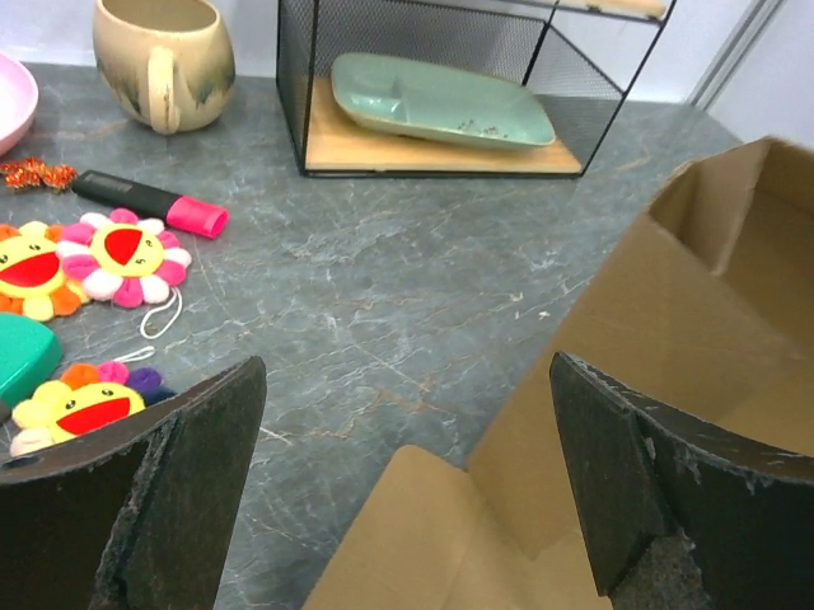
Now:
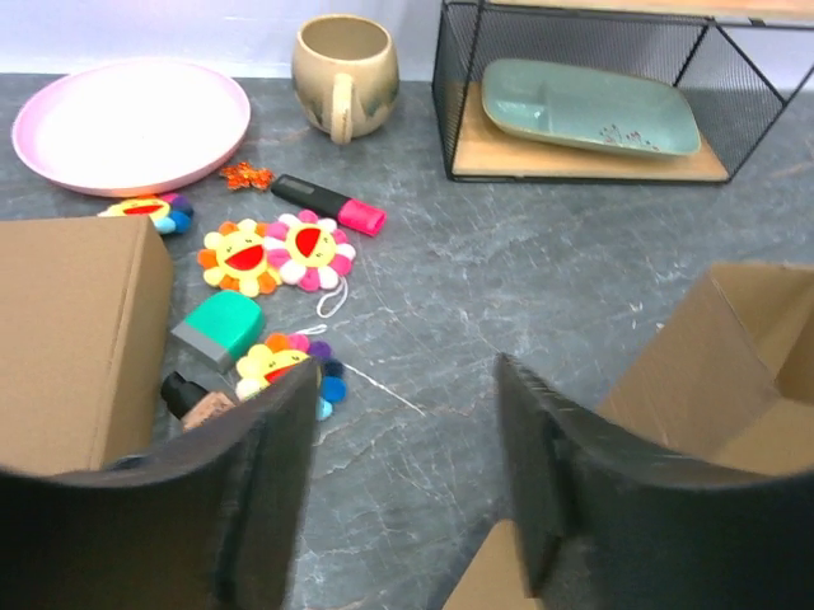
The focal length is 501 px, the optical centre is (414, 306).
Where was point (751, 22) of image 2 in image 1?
[588, 8]
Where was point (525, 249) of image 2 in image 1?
[394, 245]
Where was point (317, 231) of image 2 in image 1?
[136, 233]
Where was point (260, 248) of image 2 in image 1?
[52, 256]
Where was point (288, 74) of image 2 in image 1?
[97, 62]
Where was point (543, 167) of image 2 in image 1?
[405, 160]
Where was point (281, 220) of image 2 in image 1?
[84, 220]
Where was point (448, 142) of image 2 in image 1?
[298, 136]
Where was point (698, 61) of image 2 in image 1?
[542, 61]
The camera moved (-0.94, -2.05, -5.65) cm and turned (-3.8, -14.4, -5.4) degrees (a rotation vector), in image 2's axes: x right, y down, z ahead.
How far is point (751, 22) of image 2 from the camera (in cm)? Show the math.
In image 1: (588, 8)
Lens distortion: small
Corrected for the turn = (588, 8) rotated by (3.8, 14.4, 5.4) degrees = (796, -59)
Shift in y = -59 - 22 = -81 px
Pixels from centre = -59 - 306 = -365 px
Depth = (focal length × move down - pixels from centre × move ahead) / shift = (501 × (-2.05) - (-365) × (-5.65)) / (-81) = (-1027.05 - 2062.25) / (-81) = -3089.3 / (-81) = 38.1 cm
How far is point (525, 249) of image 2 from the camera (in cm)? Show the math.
In image 1: (394, 245)
Lens distortion: small
Corrected for the turn = (394, 245) rotated by (3.8, 14.4, 5.4) degrees = (530, 213)
Shift in y = 213 - 249 = -36 px
Pixels from centre = 213 - 306 = -93 px
Depth = (focal length × move down - pixels from centre × move ahead) / shift = (501 × (-2.05) - (-93) × (-5.65)) / (-36) = (-1027.05 - 525.45) / (-36) = -1552.5 / (-36) = 43.1 cm
